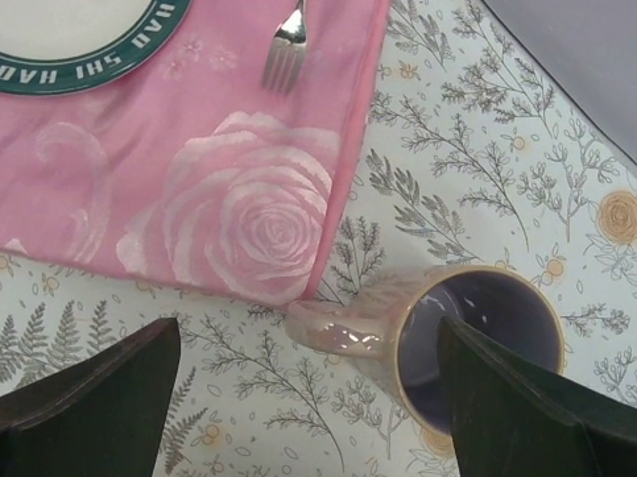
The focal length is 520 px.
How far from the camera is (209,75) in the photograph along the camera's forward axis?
337mm

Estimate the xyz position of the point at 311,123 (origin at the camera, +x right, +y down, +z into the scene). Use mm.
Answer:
(-4, -75, 340)

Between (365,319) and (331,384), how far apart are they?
11.1 cm

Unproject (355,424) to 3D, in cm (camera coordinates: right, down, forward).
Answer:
(2.5, 12.7, 34.7)

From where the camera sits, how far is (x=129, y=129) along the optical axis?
324 millimetres

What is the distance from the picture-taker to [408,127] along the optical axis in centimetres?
36.4

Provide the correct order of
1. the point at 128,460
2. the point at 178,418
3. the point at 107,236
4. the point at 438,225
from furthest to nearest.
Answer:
the point at 438,225, the point at 178,418, the point at 107,236, the point at 128,460

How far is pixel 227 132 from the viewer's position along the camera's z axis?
33.7 cm

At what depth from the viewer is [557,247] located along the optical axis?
37.6 centimetres

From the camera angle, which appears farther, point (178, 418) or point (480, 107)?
point (480, 107)

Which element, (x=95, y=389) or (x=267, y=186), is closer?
(x=95, y=389)

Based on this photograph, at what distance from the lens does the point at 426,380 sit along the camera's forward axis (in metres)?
0.344

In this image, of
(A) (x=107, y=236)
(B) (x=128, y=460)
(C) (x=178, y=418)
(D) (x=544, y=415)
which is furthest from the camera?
(C) (x=178, y=418)

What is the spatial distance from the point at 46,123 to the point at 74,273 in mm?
94

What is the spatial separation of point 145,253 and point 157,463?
137 mm

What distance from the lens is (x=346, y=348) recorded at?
0.819 ft

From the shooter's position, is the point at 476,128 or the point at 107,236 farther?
the point at 476,128

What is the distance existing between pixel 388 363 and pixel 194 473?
6.83 inches

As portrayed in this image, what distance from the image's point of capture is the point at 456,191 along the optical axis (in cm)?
36.7

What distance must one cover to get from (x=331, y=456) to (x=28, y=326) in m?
0.214

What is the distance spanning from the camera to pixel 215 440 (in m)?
0.333

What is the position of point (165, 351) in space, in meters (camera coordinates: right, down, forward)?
(-0.040, 0.030, 0.134)

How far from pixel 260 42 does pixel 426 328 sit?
0.220 metres
